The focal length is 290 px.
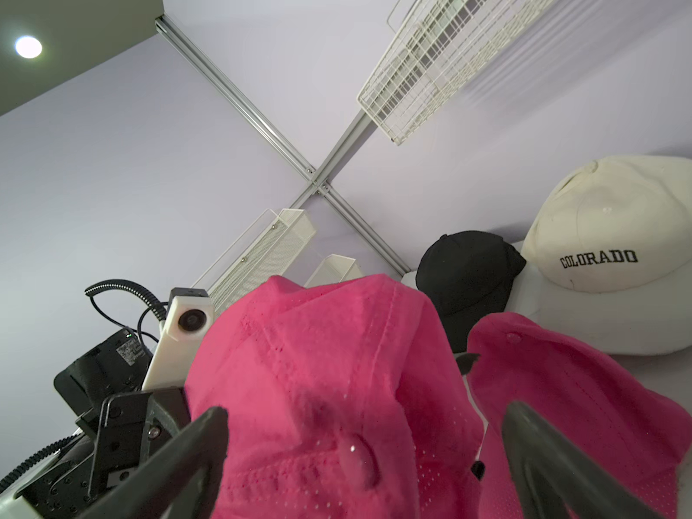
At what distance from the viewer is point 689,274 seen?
28.3cm

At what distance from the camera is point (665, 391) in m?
0.259

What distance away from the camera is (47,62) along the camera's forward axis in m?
0.626

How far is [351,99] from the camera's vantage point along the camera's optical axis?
1.966 ft

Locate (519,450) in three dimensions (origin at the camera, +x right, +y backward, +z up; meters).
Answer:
(0.052, -0.085, -0.053)

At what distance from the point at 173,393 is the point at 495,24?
53.9 centimetres

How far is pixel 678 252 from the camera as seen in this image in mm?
281

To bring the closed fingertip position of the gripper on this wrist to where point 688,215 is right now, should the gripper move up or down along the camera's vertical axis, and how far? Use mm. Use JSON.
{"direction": "up", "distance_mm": 89}

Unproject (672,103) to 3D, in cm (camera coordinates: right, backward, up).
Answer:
(40.0, -32.8, 17.8)

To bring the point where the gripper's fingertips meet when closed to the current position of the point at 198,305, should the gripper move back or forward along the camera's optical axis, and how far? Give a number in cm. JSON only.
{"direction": "forward", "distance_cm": 16.5}

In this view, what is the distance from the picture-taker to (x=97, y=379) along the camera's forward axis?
29.2cm

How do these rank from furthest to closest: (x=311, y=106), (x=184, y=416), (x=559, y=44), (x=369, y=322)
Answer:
(x=311, y=106) → (x=559, y=44) → (x=184, y=416) → (x=369, y=322)

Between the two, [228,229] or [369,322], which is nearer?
[369,322]

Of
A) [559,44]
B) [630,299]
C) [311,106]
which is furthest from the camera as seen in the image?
[311,106]

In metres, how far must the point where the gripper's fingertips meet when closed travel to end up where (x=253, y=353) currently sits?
0.060

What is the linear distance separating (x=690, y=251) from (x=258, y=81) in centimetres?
83.8

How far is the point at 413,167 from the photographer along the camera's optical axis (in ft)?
2.116

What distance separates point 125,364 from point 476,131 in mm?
582

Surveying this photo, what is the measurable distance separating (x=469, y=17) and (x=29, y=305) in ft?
2.947

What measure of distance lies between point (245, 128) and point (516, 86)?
68.4 centimetres

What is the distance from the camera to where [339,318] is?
0.413 feet

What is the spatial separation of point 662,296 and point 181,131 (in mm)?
953

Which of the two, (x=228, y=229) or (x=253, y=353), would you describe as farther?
(x=228, y=229)

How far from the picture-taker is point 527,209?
1.795 feet

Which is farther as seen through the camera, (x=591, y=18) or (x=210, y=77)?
(x=210, y=77)

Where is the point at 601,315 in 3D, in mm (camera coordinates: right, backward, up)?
(314, -339, -64)

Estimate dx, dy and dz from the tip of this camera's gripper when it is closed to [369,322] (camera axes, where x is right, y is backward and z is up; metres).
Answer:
(0.004, -0.025, 0.025)
